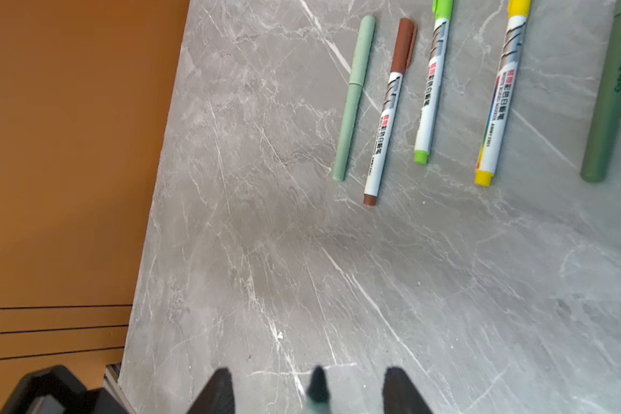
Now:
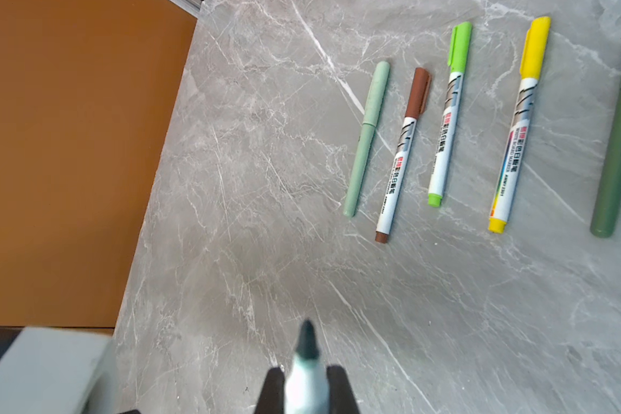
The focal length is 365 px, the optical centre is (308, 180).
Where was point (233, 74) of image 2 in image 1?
[226, 46]
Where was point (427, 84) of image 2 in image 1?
[413, 35]
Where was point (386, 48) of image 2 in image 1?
[371, 1]
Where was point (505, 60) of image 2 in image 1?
[493, 0]
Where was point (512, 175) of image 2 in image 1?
[499, 124]
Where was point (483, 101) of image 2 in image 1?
[470, 47]
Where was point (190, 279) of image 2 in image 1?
[195, 255]
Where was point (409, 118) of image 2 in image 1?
[395, 74]
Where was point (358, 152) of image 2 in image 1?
[346, 114]
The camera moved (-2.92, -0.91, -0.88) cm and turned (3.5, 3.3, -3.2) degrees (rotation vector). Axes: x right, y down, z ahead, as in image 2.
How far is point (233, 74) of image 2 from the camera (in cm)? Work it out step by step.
Match in image 1: (226, 46)
Lens distortion: small, but non-square pixels can throw off triangulation
Depth ≈ 55.4 cm
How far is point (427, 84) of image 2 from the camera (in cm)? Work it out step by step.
Match in image 1: (413, 35)
Lens distortion: small, but non-square pixels can throw off triangulation
Depth ≈ 31.0 cm
